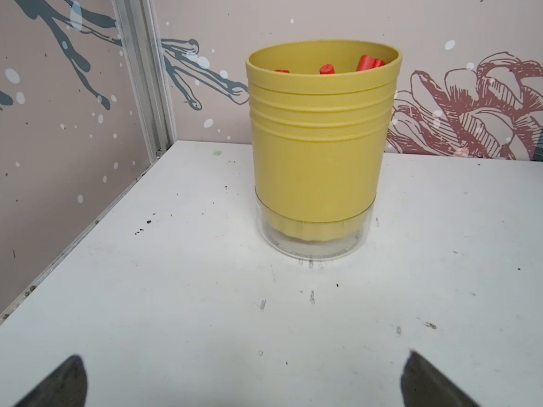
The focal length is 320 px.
The along-axis distance from the fingertips to the yellow cup at column 320, row 118 works out to 145 millimetres.
To be aimed dead at the yellow cup at column 320, row 118, I should move in my camera view up.
For the fingers to line up with the yellow cup at column 320, row 118, the hand should shift 55 millimetres right.
